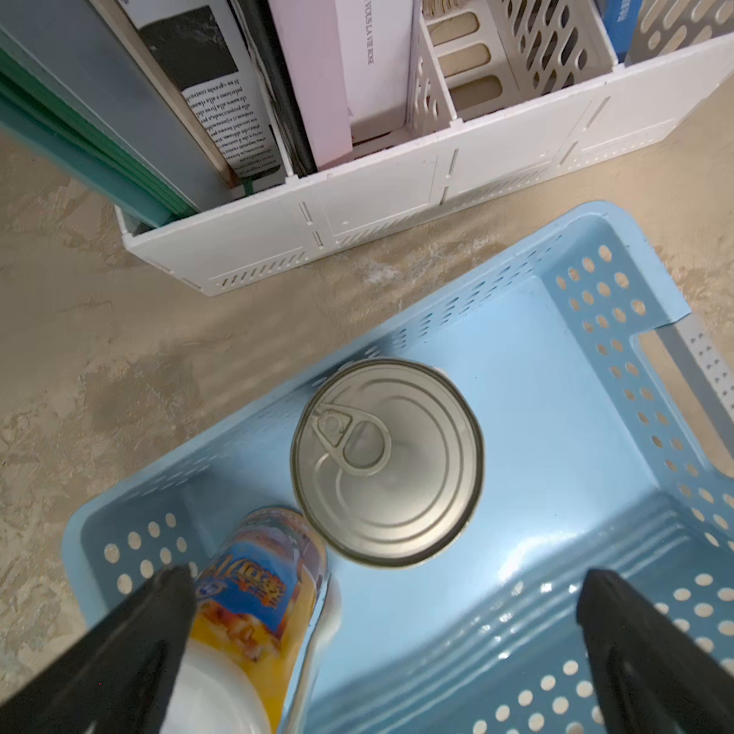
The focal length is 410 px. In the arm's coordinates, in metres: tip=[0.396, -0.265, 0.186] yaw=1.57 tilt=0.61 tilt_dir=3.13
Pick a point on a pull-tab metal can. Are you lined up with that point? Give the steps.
Pull-tab metal can: at (388, 461)
Spot straight below the gripper: (392, 526)
Gap right in the picture ≈ -0.002 m
Gap up in the picture ≈ 0.022 m
Picture right, in the arm's axes = (cos(yaw), sin(yaw)) = (cos(1.57), sin(1.57)) = (0.001, 1.000)
Picture up, in the arm's axes = (-sin(yaw), cos(yaw)) = (-1.000, 0.001)
Move = gap right × picture right + gap up × picture up = -0.002 × (0.001, 1.000) + 0.022 × (-1.000, 0.001) = (-0.022, -0.002) m
Goal = tip + move = (0.396, -0.265) + (-0.022, -0.002) = (0.374, -0.267) m
Length of the move = √((-0.022)² + (-0.002)²) = 0.022 m
Lined up (within 0.02 m)? 0.022 ≥ 0.02, so no
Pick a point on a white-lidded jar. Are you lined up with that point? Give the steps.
White-lidded jar: at (255, 610)
Spot straight below the gripper: (392, 526)
Gap right in the picture ≈ -0.052 m
Gap up in the picture ≈ -0.031 m
Picture right, in the arm's axes = (cos(yaw), sin(yaw)) = (cos(1.57), sin(1.57)) = (0.001, 1.000)
Picture up, in the arm's axes = (-sin(yaw), cos(yaw)) = (-1.000, 0.001)
Move = gap right × picture right + gap up × picture up = -0.052 × (0.001, 1.000) + (-0.031) × (-1.000, 0.001) = (0.031, -0.052) m
Goal = tip + move = (0.396, -0.265) + (0.031, -0.052) = (0.427, -0.317) m
Length of the move = √(0.031² + (-0.052)²) = 0.061 m
Lined up (within 0.02 m)? 0.061 ≥ 0.02, so no
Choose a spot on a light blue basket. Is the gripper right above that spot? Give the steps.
Light blue basket: at (712, 394)
Spot straight below the gripper: (392, 526)
Gap right in the picture ≈ 0.146 m
Gap up in the picture ≈ 0.046 m
Picture right, in the arm's axes = (cos(yaw), sin(yaw)) = (cos(1.57), sin(1.57)) = (0.001, 1.000)
Picture up, in the arm's axes = (-sin(yaw), cos(yaw)) = (-1.000, 0.001)
Move = gap right × picture right + gap up × picture up = 0.146 × (0.001, 1.000) + 0.046 × (-1.000, 0.001) = (-0.046, 0.146) m
Goal = tip + move = (0.396, -0.265) + (-0.046, 0.146) = (0.350, -0.119) m
Length of the move = √((-0.046)² + 0.146²) = 0.153 m
Lined up (within 0.02 m)? 0.153 ≥ 0.02, so no
